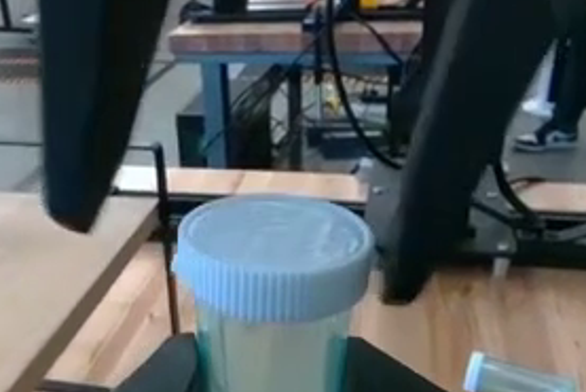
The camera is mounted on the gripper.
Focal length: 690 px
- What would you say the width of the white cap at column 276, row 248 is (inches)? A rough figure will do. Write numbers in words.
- One inch.
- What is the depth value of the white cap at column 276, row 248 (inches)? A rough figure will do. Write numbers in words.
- Four inches.
